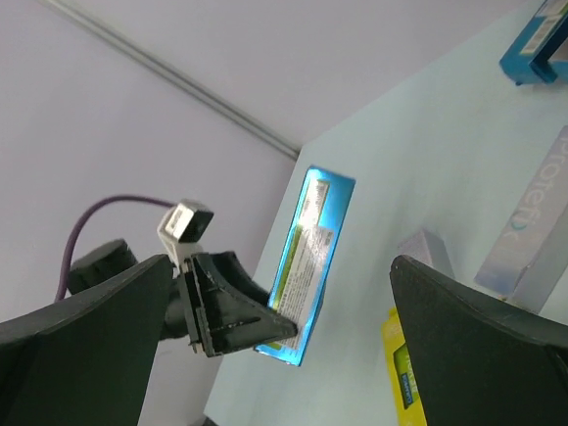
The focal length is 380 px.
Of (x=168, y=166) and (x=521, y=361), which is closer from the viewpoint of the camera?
(x=521, y=361)

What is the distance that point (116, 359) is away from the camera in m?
0.097

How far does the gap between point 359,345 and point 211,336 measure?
0.235 meters

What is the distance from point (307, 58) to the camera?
74.4 centimetres

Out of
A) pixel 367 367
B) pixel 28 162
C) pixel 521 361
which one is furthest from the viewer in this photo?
pixel 28 162

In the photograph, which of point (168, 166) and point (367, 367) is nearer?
point (367, 367)

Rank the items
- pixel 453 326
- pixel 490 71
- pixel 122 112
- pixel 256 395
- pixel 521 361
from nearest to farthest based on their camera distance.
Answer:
pixel 521 361, pixel 453 326, pixel 490 71, pixel 256 395, pixel 122 112

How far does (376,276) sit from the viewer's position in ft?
1.757

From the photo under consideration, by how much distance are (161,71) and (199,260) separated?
29.16 inches

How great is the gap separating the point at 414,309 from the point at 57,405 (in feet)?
0.328

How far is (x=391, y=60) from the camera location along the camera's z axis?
67.0 cm

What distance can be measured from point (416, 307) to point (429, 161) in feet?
1.587

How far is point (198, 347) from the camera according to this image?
1.173ft

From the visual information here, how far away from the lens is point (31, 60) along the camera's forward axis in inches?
33.72

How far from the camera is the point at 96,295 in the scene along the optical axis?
9.6 cm

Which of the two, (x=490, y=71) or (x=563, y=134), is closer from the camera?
(x=563, y=134)

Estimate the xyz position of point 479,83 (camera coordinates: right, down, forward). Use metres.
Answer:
(0.286, -0.188, 0.535)

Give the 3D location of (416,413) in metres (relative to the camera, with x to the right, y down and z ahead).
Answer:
(0.128, 0.192, 0.342)

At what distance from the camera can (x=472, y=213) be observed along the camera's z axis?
0.441 metres

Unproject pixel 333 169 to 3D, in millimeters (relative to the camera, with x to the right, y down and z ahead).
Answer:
(114, -90, 817)

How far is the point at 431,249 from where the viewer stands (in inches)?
16.58

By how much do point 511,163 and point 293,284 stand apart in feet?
0.968

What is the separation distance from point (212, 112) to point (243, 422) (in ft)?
2.485
